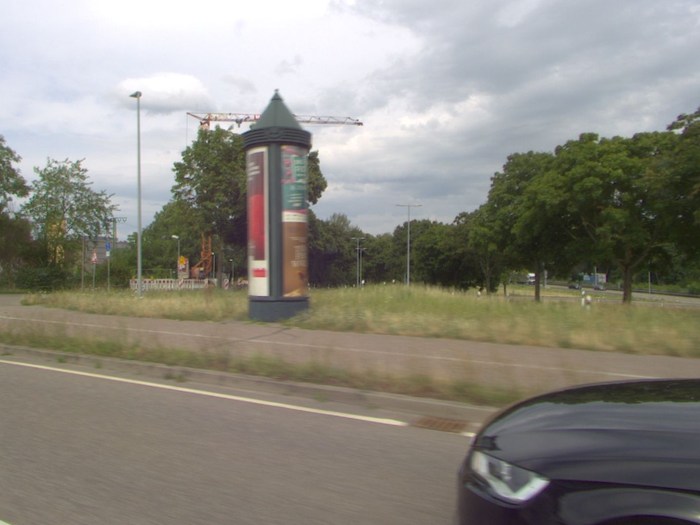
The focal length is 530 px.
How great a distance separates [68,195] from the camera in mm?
35054

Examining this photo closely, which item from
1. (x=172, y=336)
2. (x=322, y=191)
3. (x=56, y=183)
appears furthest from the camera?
(x=322, y=191)

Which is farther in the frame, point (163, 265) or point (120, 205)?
point (163, 265)

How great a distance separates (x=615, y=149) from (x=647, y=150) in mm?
1789

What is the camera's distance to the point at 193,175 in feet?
128

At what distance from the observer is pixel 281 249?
40.6ft

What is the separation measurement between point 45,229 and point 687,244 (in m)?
44.2

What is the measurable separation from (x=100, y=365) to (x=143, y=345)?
2.35ft

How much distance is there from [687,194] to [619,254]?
10638 mm

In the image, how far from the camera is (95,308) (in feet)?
46.9

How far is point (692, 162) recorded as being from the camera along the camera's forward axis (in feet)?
101

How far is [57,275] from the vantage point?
35904mm

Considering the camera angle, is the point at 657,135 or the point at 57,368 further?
the point at 657,135

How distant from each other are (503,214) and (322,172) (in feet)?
54.9

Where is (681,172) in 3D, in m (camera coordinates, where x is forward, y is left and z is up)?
(31.19, -17.73, 4.70)

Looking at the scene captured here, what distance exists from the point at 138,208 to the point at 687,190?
2902cm

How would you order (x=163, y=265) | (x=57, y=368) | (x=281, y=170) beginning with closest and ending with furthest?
1. (x=57, y=368)
2. (x=281, y=170)
3. (x=163, y=265)

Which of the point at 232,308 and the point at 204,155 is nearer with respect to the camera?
the point at 232,308

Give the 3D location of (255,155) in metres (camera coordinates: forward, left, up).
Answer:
(12.57, 2.28, 2.46)

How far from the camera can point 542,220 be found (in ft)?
137

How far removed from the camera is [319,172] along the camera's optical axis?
46552mm

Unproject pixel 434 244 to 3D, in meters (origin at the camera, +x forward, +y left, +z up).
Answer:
(73.79, -11.09, 2.33)

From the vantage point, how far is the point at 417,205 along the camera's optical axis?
5064 centimetres
